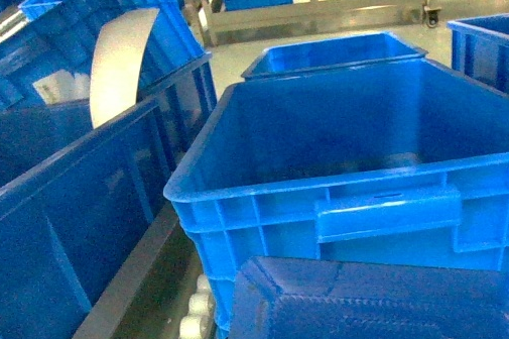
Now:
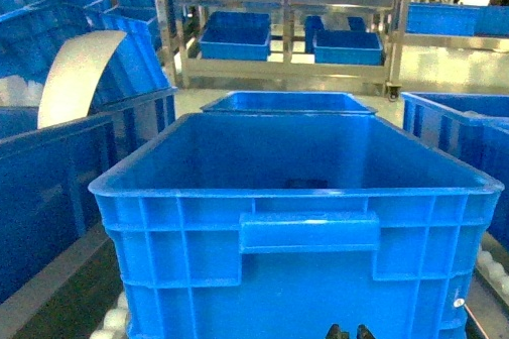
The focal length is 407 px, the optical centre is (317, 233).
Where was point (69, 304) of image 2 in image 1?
[154, 292]
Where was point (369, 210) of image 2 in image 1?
[448, 184]
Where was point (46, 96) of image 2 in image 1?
[94, 88]
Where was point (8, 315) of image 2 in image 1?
[106, 310]
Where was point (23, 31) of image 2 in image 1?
[61, 23]
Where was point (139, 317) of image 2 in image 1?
[226, 308]
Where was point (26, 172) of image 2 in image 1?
[94, 172]
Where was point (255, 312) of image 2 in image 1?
hidden
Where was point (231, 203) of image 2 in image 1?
[304, 194]
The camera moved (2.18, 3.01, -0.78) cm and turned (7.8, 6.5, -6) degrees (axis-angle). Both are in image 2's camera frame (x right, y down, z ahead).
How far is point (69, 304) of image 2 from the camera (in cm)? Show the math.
Match in image 1: (154, 292)
Lens distortion: small
Corrected for the turn = (154, 292) rotated by (-7.8, -6.5, 6) degrees = (83, 333)
Parallax in y = 333 - 304 = 29 px
Pixels from centre = 333 - 233 = 100 px
Depth = (focal length · move down - pixels from centre · move ahead) / parallax = (407 · 3.01 - 100 · (-0.78)) / 29 = (1225.07 - (-78)) / 29 = 1303.07 / 29 = 44.9 cm
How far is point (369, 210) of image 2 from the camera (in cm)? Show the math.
Match in image 1: (448, 184)
Lens distortion: small
Corrected for the turn = (448, 184) rotated by (-7.8, -6.5, 6) degrees = (400, 251)
Parallax in y = 251 - 210 = 41 px
Pixels from centre = 251 - 233 = 18 px
Depth = (focal length · move down - pixels from centre · move ahead) / parallax = (407 · 3.01 - 18 · (-0.78)) / 41 = (1225.07 - (-14.04)) / 41 = 1239.11 / 41 = 30.2 cm
